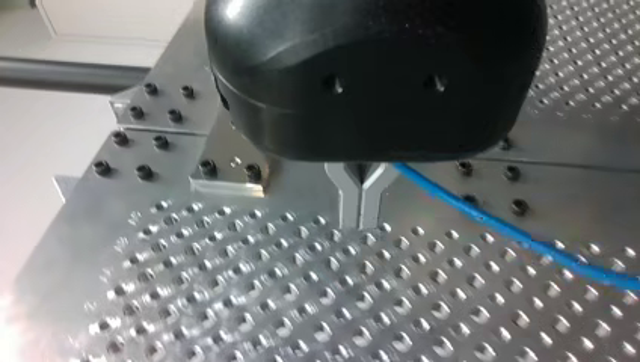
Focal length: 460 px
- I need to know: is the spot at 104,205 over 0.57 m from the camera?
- no
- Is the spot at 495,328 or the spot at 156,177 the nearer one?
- the spot at 495,328
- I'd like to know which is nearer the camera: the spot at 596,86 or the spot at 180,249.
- the spot at 180,249
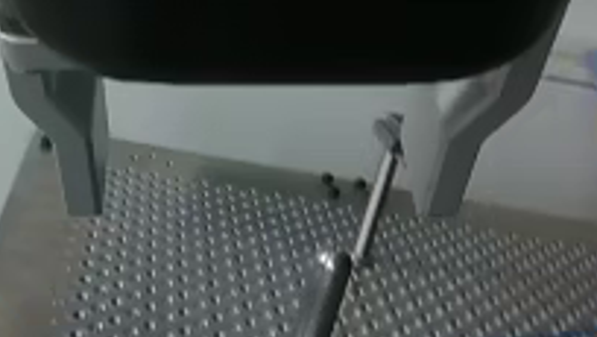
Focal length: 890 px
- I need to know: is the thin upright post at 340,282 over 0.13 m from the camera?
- yes
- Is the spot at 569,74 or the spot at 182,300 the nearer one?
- the spot at 182,300
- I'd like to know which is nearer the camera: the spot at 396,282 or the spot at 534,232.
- the spot at 396,282
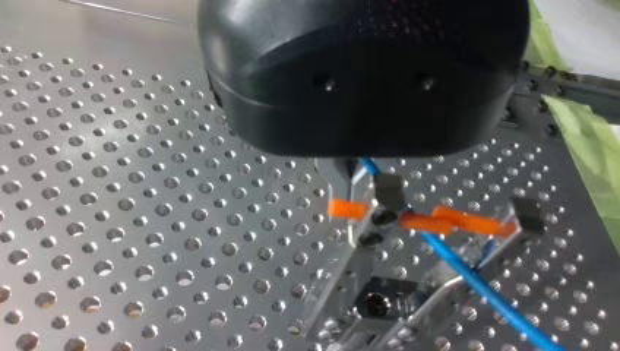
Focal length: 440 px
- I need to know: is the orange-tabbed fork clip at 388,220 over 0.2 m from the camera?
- no
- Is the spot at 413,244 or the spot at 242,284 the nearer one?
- the spot at 242,284
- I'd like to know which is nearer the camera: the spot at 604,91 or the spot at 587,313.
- the spot at 587,313
